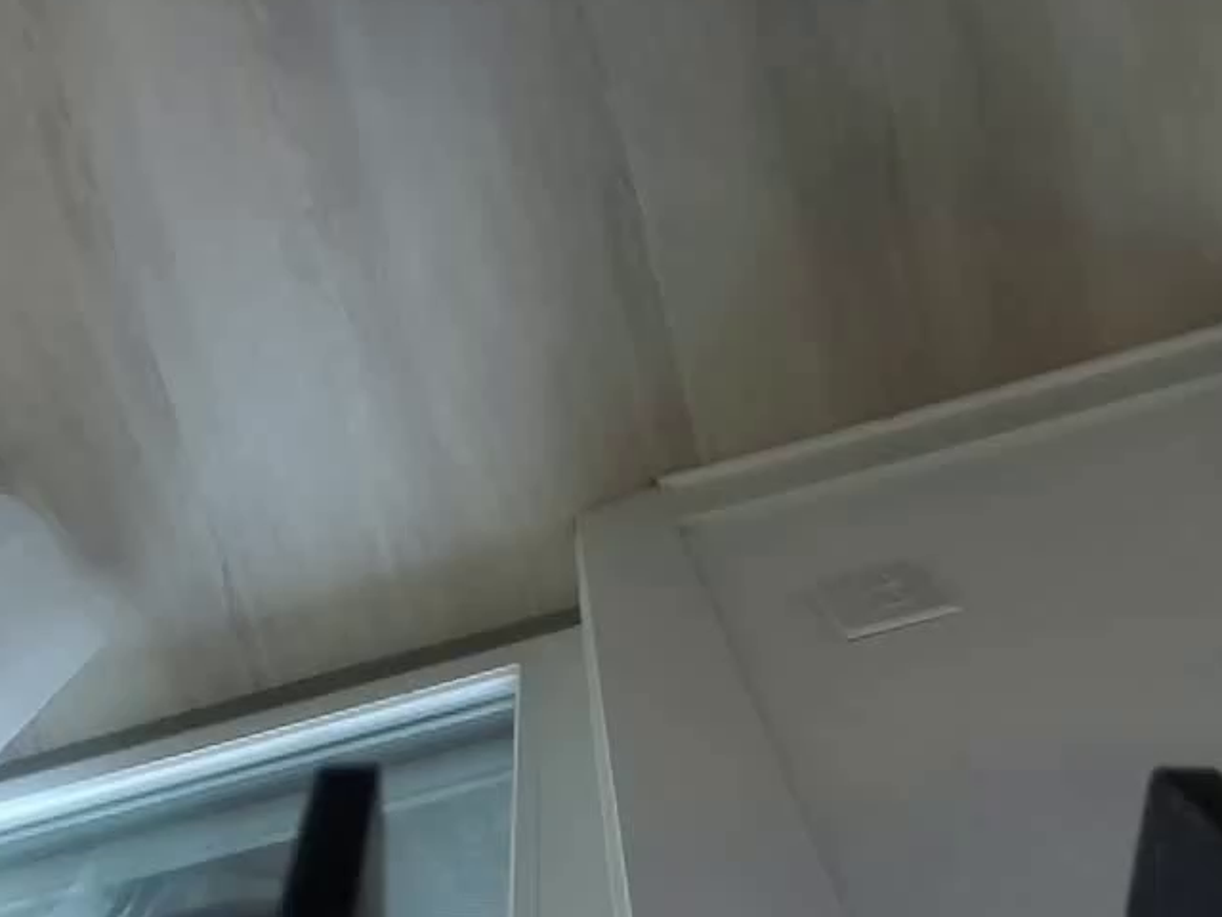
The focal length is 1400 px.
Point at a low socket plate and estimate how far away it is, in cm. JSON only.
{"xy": [883, 600], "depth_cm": 84.5}
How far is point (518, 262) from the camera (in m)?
1.220
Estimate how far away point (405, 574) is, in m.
1.314
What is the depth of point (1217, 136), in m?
1.173
